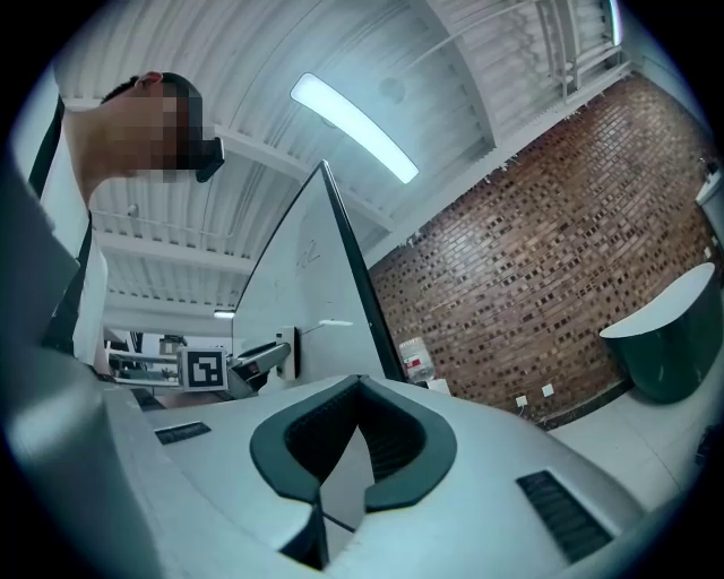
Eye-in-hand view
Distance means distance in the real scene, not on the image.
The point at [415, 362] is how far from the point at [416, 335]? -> about 0.39 m
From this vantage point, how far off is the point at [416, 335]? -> about 1.94 m
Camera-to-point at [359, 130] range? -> about 0.93 m
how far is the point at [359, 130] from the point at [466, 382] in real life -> about 2.39 m
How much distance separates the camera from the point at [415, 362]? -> about 1.62 m
